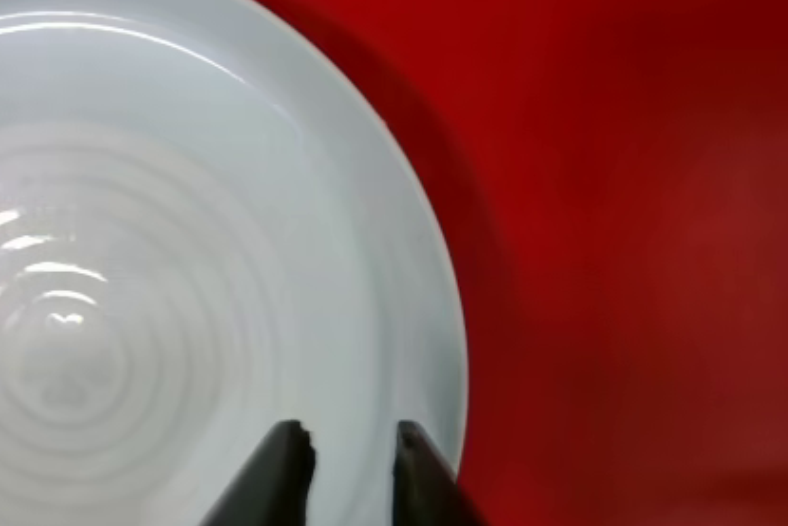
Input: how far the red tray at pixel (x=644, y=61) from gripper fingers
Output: 10.9 centimeters
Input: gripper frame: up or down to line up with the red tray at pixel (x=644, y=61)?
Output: up
